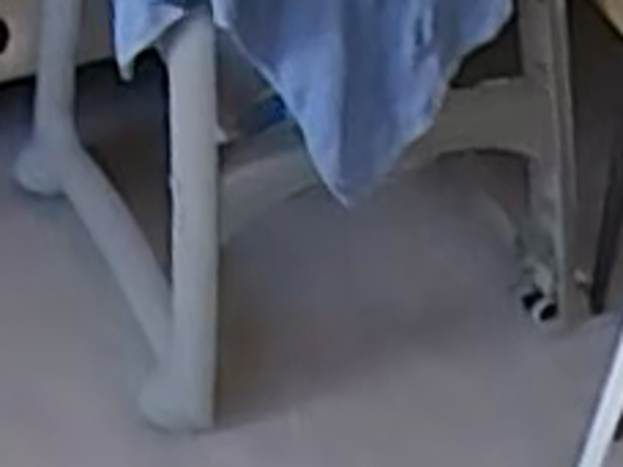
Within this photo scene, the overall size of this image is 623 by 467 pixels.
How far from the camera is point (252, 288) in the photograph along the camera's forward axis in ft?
6.289

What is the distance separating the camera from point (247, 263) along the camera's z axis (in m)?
1.901

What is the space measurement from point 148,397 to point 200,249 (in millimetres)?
190

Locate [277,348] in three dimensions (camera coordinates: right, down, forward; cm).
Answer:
(-4.0, 13.3, 193.8)

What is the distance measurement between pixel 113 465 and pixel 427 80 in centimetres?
57.5

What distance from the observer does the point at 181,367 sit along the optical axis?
77.73 inches

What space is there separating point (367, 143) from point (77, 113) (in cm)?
76.7

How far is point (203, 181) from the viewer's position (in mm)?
1897

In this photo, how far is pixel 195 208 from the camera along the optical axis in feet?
6.297

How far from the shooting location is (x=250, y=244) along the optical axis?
1.893 metres

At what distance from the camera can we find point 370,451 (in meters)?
1.938

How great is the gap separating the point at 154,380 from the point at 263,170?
0.307 meters

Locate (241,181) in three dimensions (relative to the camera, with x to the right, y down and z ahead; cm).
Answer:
(-7.7, -5.7, 185.8)

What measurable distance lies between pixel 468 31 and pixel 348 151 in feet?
0.583

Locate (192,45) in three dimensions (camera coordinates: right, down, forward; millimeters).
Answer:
(-127, -201, 1809)

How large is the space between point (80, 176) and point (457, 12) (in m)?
0.911

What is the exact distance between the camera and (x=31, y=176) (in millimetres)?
2459

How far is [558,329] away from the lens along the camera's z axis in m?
2.173
